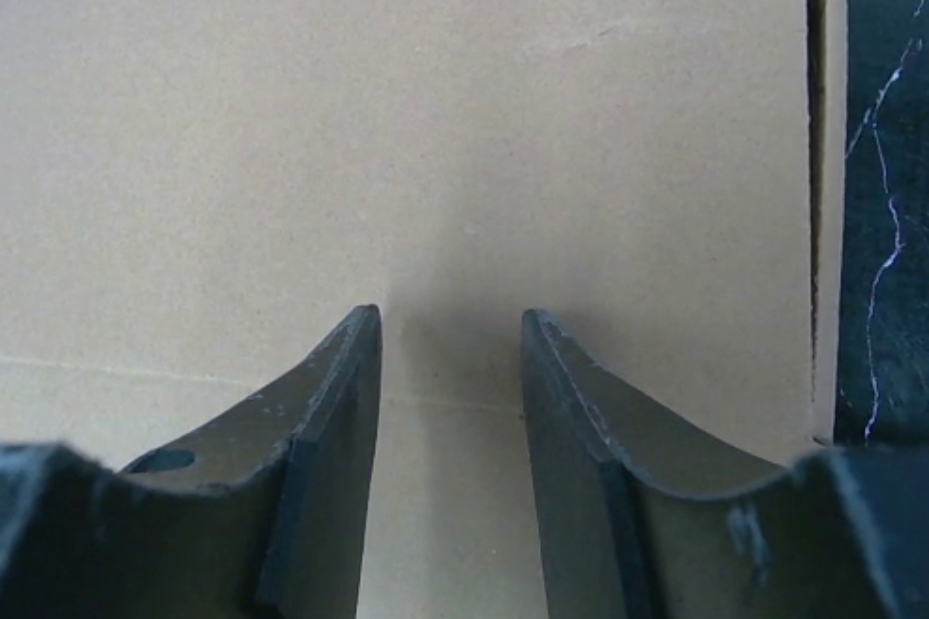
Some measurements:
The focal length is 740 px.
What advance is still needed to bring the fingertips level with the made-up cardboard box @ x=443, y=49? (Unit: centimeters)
6.7 centimeters
